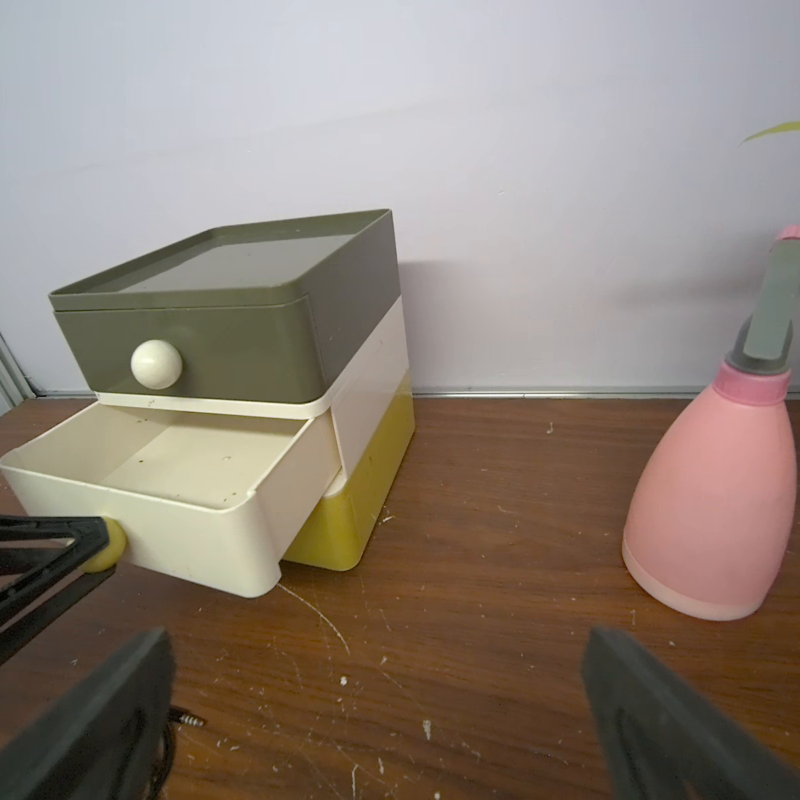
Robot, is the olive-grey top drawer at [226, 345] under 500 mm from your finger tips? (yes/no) yes
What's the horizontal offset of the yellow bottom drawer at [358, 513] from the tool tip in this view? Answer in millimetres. Around 4 mm left.
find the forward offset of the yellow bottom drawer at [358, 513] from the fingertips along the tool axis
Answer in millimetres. I'd say 212 mm.
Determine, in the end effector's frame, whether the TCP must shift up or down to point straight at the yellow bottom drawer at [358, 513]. Move the gripper down.
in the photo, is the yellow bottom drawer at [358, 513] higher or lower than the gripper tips In the photo, the yellow bottom drawer at [358, 513] appears higher than the gripper tips.
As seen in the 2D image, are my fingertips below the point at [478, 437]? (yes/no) Yes.
